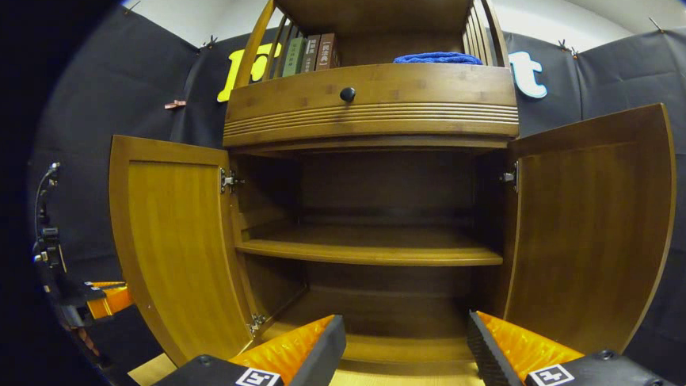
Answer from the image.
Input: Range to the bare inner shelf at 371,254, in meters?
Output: Roughly 0.453 meters.
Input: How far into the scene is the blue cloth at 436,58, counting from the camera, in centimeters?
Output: Maybe 44.5 centimeters.
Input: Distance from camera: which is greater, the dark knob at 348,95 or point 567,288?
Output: The dark knob at 348,95 sits farther back.
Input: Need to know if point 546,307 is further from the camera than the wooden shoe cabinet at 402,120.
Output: no
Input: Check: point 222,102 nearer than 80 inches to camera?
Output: yes
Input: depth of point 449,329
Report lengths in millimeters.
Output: 555 millimeters.
